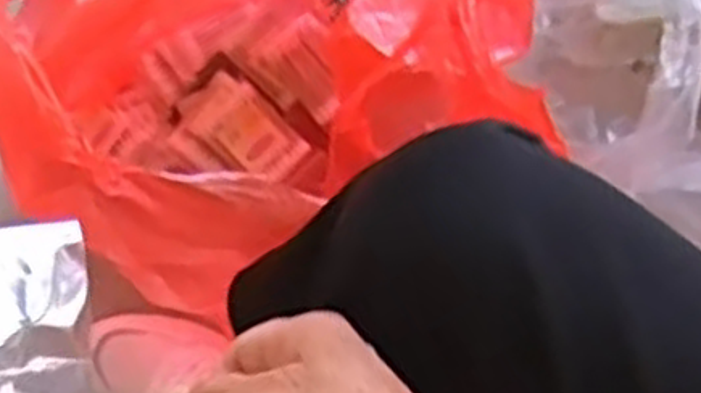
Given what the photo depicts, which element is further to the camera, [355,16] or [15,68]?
[355,16]

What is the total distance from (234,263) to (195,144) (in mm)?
215

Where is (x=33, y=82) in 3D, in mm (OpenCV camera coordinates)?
(-179, -64, 606)

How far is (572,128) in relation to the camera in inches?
30.69

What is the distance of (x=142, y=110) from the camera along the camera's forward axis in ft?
2.835

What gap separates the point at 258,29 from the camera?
0.853m

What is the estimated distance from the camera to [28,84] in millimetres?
606

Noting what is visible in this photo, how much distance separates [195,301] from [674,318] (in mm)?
392

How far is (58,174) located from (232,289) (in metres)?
0.125

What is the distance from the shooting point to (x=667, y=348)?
14.69 inches

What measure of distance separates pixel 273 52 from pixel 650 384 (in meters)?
0.533

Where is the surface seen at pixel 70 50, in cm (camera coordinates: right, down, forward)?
(-17.5, -9.1, 67.1)

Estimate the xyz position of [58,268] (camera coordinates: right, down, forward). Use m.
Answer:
(-0.113, 0.028, 0.417)

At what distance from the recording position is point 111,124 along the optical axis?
2.788 feet

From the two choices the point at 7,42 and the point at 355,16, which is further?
the point at 355,16

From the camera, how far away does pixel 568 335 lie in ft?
1.219

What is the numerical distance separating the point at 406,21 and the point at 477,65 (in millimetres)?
77

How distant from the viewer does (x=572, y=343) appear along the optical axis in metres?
0.370

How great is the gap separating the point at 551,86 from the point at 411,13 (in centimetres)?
13.5

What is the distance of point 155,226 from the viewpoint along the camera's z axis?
0.641m
